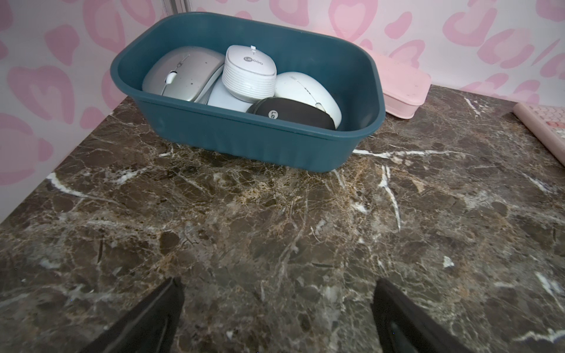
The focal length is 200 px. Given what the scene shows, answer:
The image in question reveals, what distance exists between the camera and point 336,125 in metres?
0.230

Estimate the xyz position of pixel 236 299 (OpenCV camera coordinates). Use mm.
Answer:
(-28, 84, 143)

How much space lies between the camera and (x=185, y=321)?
5.25 inches

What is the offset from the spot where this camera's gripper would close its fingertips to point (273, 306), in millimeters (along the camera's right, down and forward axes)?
(-2, 38, 47)

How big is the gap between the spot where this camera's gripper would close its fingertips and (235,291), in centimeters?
6.5

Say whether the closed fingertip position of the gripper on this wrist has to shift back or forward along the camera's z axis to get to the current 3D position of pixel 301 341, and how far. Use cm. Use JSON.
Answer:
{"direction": "forward", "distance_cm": 3.8}

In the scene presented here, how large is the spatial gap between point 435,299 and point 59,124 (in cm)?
40.7

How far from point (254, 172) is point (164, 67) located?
133mm

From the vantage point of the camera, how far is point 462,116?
290 millimetres

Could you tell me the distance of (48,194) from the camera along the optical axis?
0.172 metres

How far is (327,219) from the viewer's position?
0.601 ft

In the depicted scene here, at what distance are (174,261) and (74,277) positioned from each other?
0.221 ft

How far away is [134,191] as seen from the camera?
0.181 metres

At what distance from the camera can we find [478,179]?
0.226 meters

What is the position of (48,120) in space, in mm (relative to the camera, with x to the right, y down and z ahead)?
(-248, -57, 215)

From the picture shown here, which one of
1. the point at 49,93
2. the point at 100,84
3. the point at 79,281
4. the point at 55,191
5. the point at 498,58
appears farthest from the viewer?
the point at 498,58

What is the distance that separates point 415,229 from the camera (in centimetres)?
18.5

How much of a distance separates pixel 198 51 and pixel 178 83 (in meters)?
0.053

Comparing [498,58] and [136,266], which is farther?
[498,58]

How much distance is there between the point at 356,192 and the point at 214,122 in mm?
151

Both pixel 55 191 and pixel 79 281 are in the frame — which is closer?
pixel 79 281

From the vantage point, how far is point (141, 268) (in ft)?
0.487

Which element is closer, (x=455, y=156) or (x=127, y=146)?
(x=127, y=146)

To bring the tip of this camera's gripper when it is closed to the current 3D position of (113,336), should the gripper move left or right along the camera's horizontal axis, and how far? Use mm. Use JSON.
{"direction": "left", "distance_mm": 49}

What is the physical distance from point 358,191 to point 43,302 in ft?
0.851

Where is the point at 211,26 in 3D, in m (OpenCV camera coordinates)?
(-0.079, -0.173, 0.244)

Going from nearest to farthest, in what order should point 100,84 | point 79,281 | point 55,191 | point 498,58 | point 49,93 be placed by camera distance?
point 79,281 → point 55,191 → point 49,93 → point 100,84 → point 498,58
